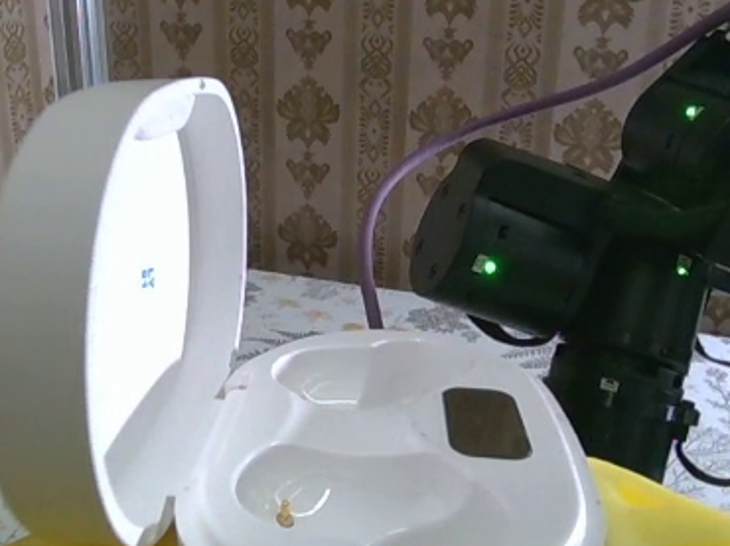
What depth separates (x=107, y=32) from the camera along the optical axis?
81.6 cm

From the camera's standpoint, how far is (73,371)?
63 millimetres

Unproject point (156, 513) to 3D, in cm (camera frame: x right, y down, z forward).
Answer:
(-2.0, 2.3, 7.4)

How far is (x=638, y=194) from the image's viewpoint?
1.040 ft

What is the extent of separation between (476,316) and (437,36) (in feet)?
1.536

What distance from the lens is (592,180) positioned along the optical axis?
313 millimetres

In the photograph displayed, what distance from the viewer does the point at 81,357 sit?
0.063 m

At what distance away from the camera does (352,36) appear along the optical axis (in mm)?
740

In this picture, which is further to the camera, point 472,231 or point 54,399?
point 472,231

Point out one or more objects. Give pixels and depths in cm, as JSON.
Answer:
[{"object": "white open-lidded charging case", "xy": [393, 513], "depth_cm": 7.5}]

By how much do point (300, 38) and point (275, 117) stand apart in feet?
0.284

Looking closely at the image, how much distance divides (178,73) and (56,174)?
0.789m

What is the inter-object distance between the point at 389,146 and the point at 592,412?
49.8 centimetres

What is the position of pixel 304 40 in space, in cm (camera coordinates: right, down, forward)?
(-6.0, -23.2, 75.5)

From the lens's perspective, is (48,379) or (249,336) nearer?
(48,379)

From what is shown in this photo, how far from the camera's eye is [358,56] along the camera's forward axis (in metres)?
0.746

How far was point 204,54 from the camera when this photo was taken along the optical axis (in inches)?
31.21

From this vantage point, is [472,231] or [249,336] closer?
[472,231]
